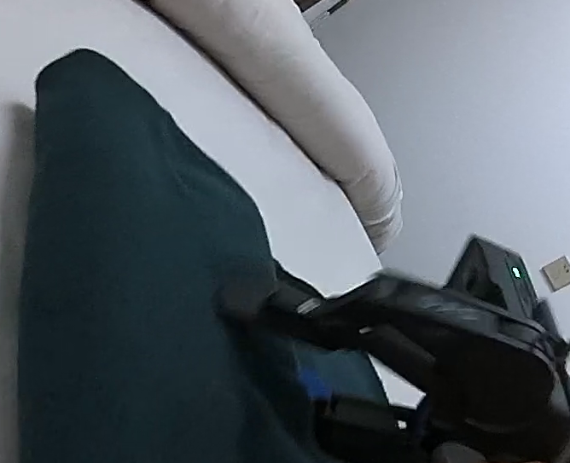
Query: From where this photo was taken, how far away is pixel (551,49) in centimetres?
Result: 181.8
Query: Estimate the real-world distance between pixel (159,85) and pixel (551,49). (Unit: centimetres)
Result: 189.0
Query: If I'm looking through this camera, how far away is pixel (159,85) in centimetres?
Result: 49.2
Query: How far does pixel (361,441) lie from the point of view of this shot in centimetres?
Result: 23.5
